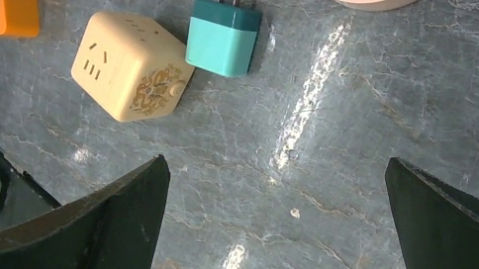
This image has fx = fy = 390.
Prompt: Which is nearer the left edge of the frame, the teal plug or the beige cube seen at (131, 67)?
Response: The beige cube

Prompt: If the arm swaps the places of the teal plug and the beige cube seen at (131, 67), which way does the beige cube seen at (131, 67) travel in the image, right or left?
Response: Right

